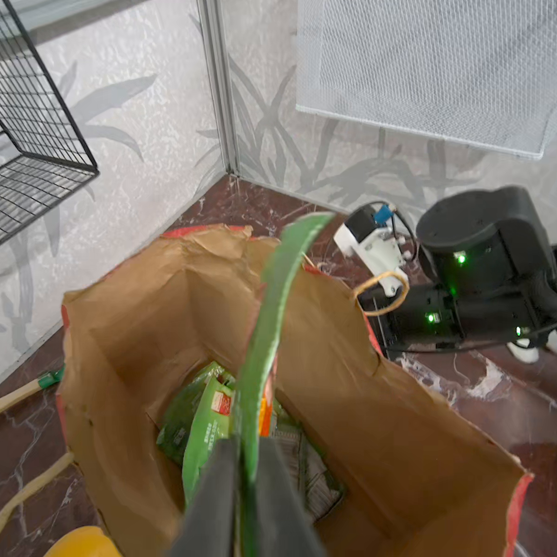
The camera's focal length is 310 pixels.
Input: Which is it in the photo: is the green packet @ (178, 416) to the left or to the right of the bag @ (435, 484)?
Output: Left.
Input: If someone dragged the bag @ (435, 484) to the green packet, would that drag bring the object closer to the camera or farther from it?
Output: Farther.
